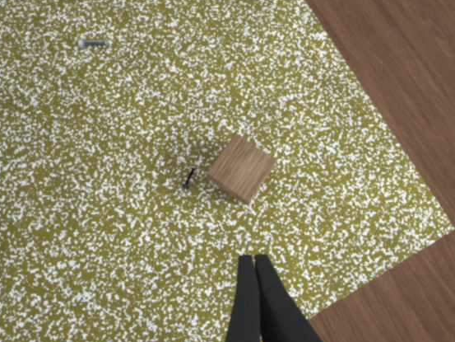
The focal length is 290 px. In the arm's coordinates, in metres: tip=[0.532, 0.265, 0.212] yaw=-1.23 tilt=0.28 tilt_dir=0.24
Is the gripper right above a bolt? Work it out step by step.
Bolt: at (189, 176)
Spot straight below the gripper: (231, 237)
Error right in the image ≈ -0.043 m
Error up in the image ≈ 0.065 m
Image right, in the arm's axes = (cos(yaw), sin(yaw)) = (cos(-1.23), sin(-1.23)) = (0.334, -0.942)
Image up, in the arm's axes = (-sin(yaw), cos(yaw)) = (0.942, 0.334)
Move = error right × image right + error up × image up = -0.043 × (0.334, -0.942) + 0.065 × (0.942, 0.334) = (0.047, 0.062) m
Target = tip + move = (0.532, 0.265) + (0.047, 0.062) = (0.579, 0.327) m
Length of the move = √(0.047² + 0.062²) = 0.078 m
Lined up (within 0.02 m)? 0.078 ≥ 0.02, so no
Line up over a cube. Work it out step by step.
Cube: at (241, 169)
Spot straight below the gripper: (231, 237)
Error right in the image ≈ 0.009 m
Error up in the image ≈ 0.066 m
Image right, in the arm's axes = (cos(yaw), sin(yaw)) = (cos(-1.23), sin(-1.23)) = (0.334, -0.942)
Image up, in the arm's axes = (-sin(yaw), cos(yaw)) = (0.942, 0.334)
Move = error right × image right + error up × image up = 0.009 × (0.334, -0.942) + 0.066 × (0.942, 0.334) = (0.065, 0.014) m
Target = tip + move = (0.532, 0.265) + (0.065, 0.014) = (0.597, 0.279) m
Length of the move = √(0.065² + 0.014²) = 0.066 m
Lined up already (within 0.02 m)? 0.066 ≥ 0.02, so no
